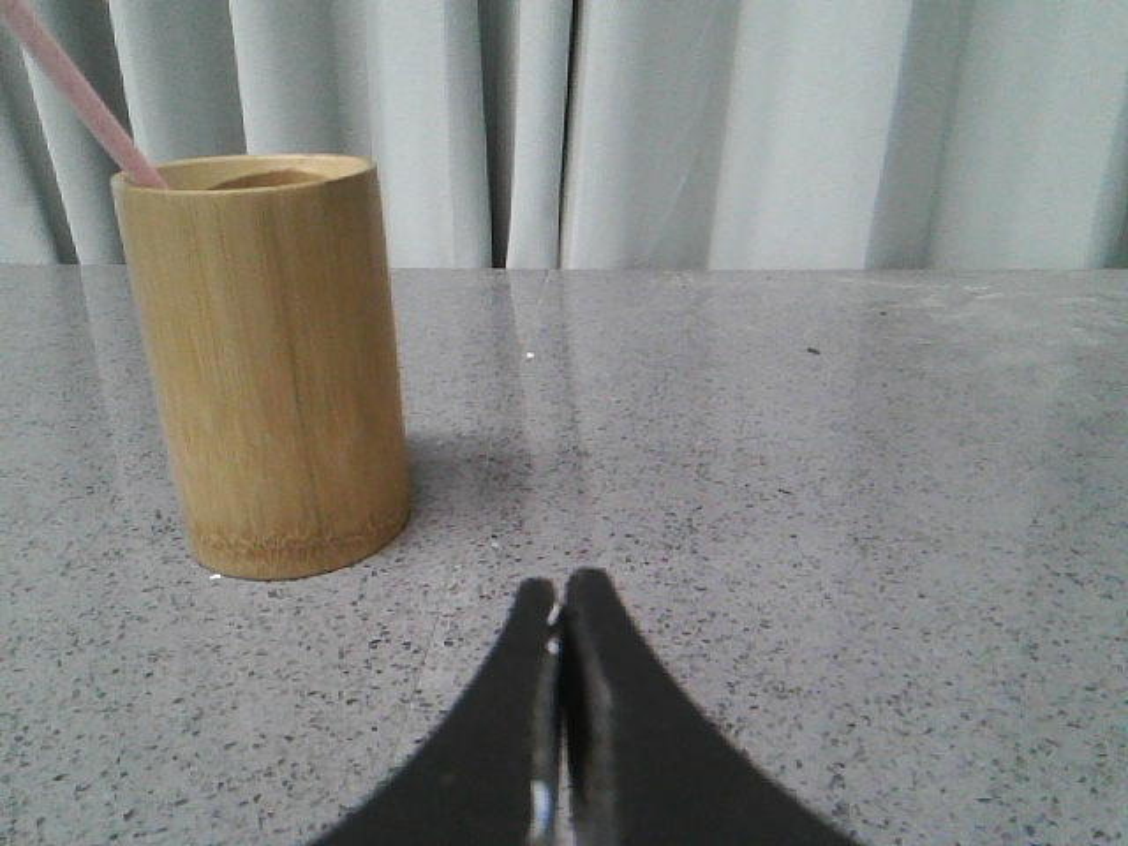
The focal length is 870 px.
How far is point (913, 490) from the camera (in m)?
0.344
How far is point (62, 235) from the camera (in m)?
0.715
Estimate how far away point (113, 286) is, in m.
0.637
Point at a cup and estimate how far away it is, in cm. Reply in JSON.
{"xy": [256, 259], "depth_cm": 24.7}
